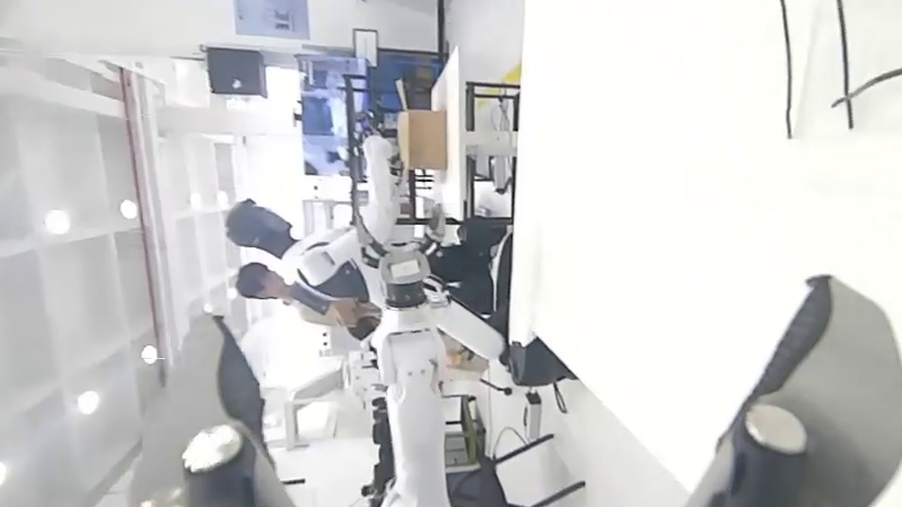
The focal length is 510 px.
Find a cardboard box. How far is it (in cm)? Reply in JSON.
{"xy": [421, 130], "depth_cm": 199.3}
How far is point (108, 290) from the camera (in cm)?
504.2
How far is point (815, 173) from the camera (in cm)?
28.3
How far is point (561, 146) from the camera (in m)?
0.668
